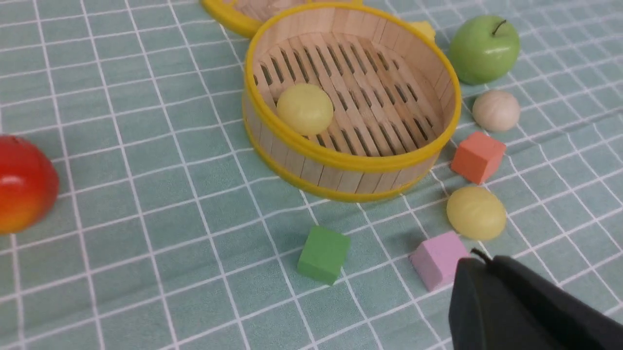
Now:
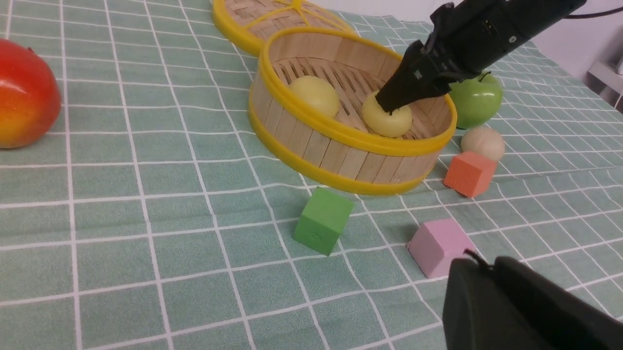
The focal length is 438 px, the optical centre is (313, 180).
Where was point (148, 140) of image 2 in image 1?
[149, 184]
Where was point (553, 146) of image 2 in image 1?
[581, 83]
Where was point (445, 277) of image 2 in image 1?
[448, 285]
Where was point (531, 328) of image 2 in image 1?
on the gripper
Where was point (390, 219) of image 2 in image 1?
[392, 228]
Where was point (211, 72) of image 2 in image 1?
[201, 75]
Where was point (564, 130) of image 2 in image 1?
[597, 56]
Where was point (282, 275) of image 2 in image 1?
[288, 317]
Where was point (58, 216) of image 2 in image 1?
[80, 291]
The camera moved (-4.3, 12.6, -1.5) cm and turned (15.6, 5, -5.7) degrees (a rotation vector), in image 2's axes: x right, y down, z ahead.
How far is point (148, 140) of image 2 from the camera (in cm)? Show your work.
Match in image 1: (149, 184)
Lens distortion: small
Without the rotation = (149, 184) rotated by (-15.6, -5, 5.7) degrees = (91, 289)
Disparity in y = 289 - 140 = 149 px
Pixels from centre = 289 - 180 = 109 px
Depth = (focal length * move down - pixels from centre * move ahead) / disparity = (438 * 12.6 - 109 * (-1.5)) / 149 = (5518.8 - (-163.5)) / 149 = 5682.3 / 149 = 38.1 cm
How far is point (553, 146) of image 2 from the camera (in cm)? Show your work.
Match in image 1: (581, 83)
Lens distortion: small
Without the rotation = (581, 83) rotated by (-15.6, -5, 5.7) degrees = (530, 229)
Disparity in y = 229 - 146 = 83 px
Pixels from centre = 229 - 180 = 49 px
Depth = (focal length * move down - pixels from centre * move ahead) / disparity = (438 * 12.6 - 49 * (-1.5)) / 83 = (5518.8 - (-73.5)) / 83 = 5592.3 / 83 = 67.4 cm
